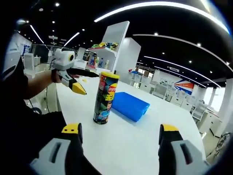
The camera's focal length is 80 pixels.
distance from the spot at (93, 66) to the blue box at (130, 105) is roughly 111.9 cm
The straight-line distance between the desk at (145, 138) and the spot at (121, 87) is 85.4 cm.
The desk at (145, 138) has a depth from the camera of 26.2 cm.
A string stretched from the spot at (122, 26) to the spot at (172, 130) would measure 181.5 cm.
